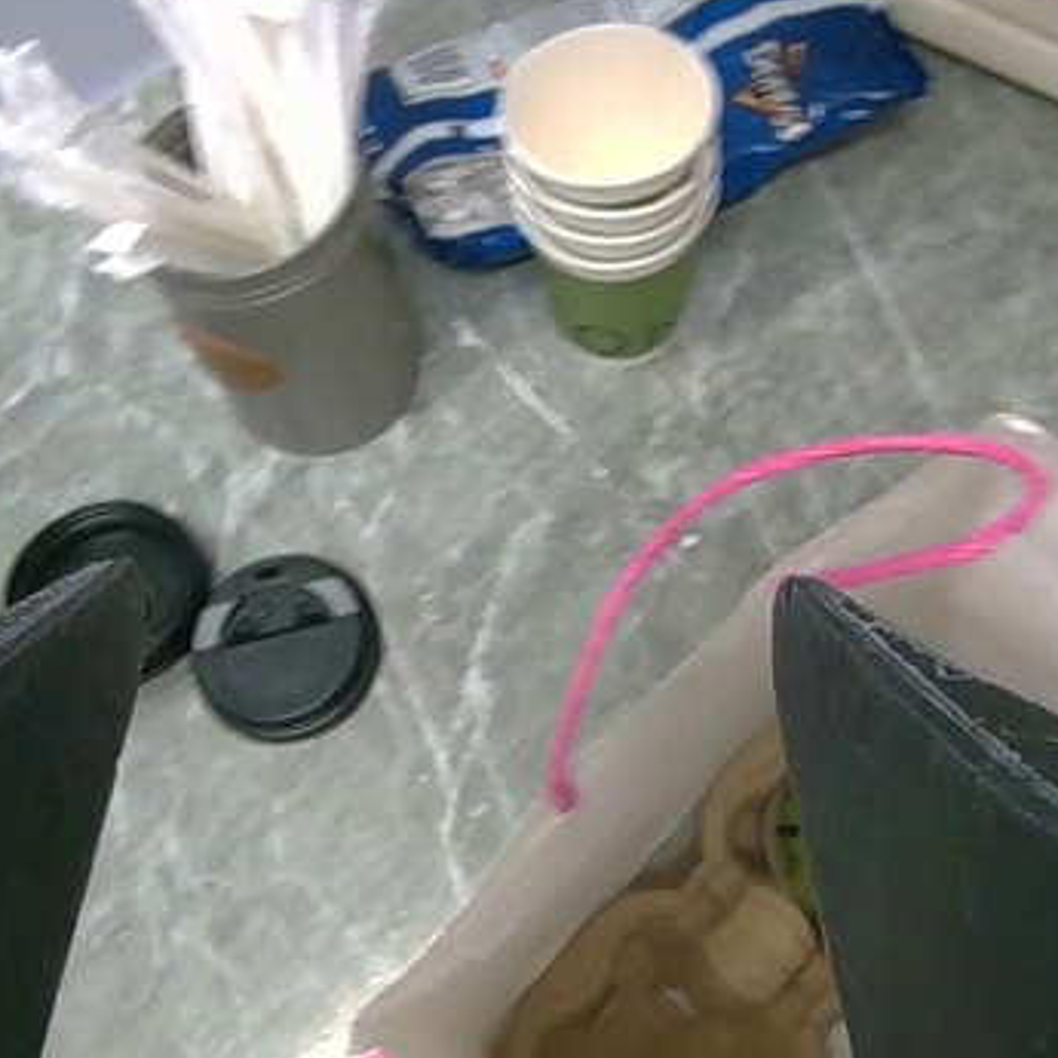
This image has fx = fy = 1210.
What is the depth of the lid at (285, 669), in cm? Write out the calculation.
Physical span ≈ 8.5 cm
Endpoints: (285, 556), (285, 740)
Span in the image = 740 − 556 = 184 px
Depth = focal length × physical span ÷ span in the image = 1210 × 8.5 ÷ 184 = 55.9 cm
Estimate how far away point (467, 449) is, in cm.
60.6
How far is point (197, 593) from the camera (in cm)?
56.6
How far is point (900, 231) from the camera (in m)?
0.64
